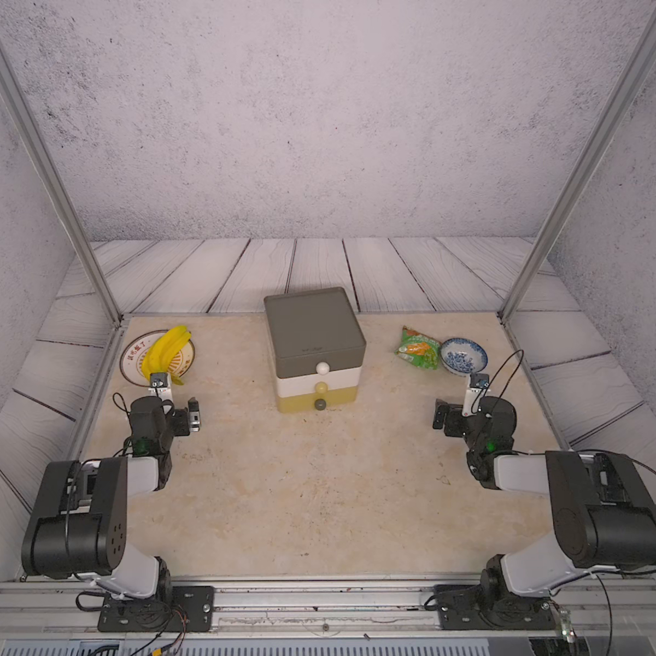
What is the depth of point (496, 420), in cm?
72.8
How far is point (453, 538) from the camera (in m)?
0.832
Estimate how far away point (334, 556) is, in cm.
81.2
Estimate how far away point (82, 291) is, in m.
1.113
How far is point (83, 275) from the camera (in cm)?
112.1
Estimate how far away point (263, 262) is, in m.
1.131
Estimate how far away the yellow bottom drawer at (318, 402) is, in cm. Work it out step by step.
Opposite edges: (279, 407), (357, 396)
Physical span ≈ 19.5 cm
Span in pixels = √((357 - 279)² + (407 - 396)²) = 79 px
Focal length ≈ 410 px
Depth = focal length · physical span / span in pixels = 410 · 19.5 / 79 = 101.2 cm
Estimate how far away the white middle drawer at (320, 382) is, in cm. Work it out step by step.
Opposite edges: (276, 387), (363, 376)
Physical span ≈ 20.1 cm
Span in pixels = √((363 - 276)² + (387 - 376)²) = 88 px
Depth = focal length · physical span / span in pixels = 410 · 20.1 / 88 = 93.6 cm
